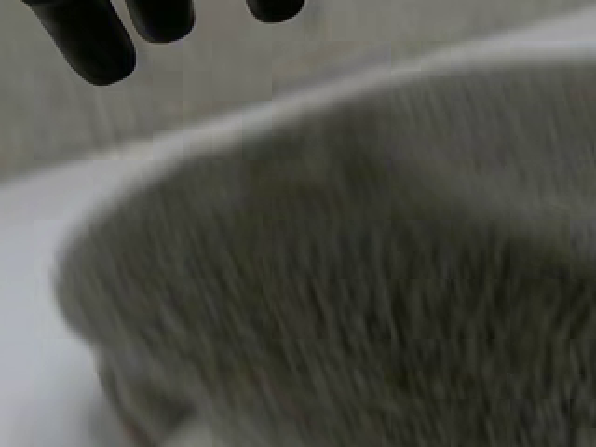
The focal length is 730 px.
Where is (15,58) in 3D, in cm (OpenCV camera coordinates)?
(-21.8, -12.8, 61.0)

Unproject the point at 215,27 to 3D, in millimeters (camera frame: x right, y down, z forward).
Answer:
(-71, -173, 668)

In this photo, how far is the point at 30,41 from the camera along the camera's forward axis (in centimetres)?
61.1

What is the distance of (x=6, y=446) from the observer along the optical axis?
280mm

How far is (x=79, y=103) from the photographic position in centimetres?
63.5

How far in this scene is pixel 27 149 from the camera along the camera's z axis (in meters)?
0.628

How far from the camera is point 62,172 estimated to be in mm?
614

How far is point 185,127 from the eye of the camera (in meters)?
0.671

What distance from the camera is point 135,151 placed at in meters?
0.626

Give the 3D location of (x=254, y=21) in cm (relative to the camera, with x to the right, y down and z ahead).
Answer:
(-3.8, -18.3, 68.1)

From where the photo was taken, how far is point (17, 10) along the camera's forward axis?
1.980ft

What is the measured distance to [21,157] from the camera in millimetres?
626
